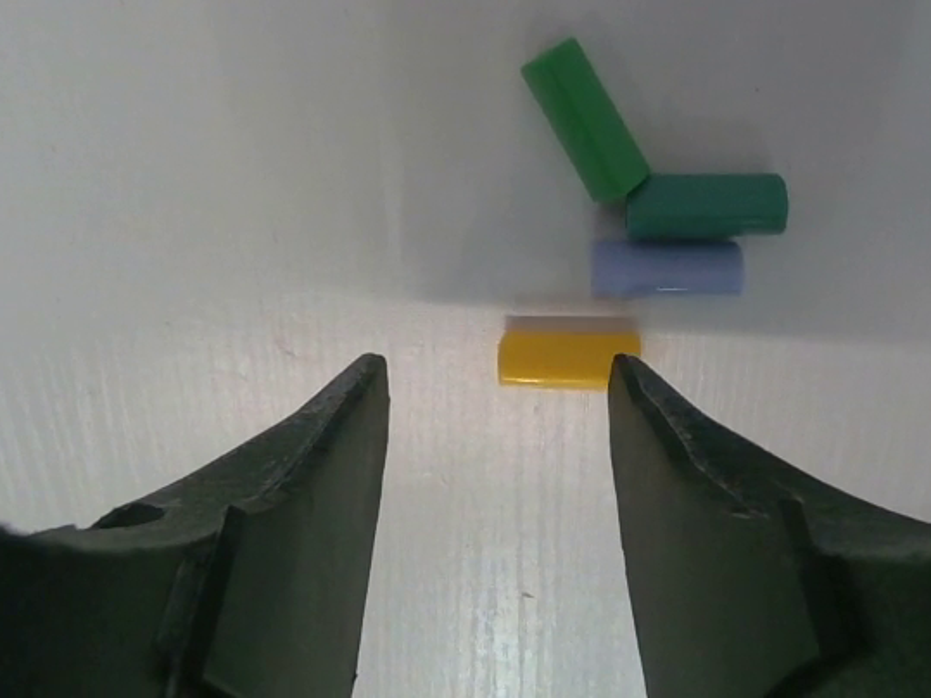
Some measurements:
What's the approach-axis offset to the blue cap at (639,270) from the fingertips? Around 14 mm
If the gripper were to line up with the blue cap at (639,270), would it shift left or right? Right
